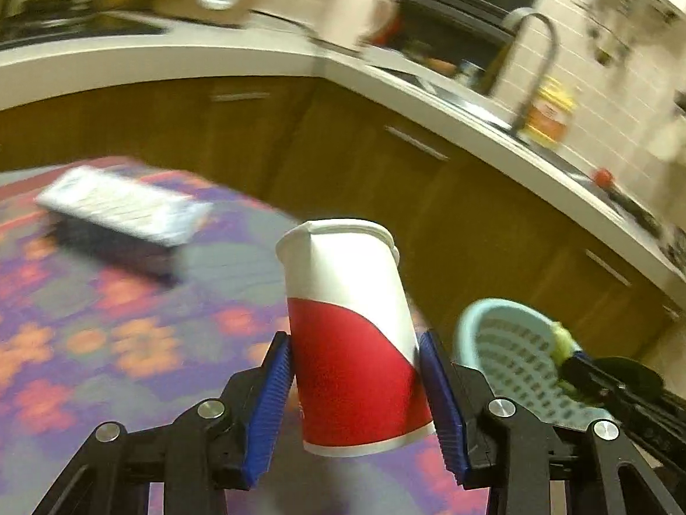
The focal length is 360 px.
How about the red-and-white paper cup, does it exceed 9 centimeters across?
No

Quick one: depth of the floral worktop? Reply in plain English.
The depth is 15.3 centimeters.

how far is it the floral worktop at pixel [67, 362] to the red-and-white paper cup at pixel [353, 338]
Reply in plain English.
It comes to 18.2 centimeters.

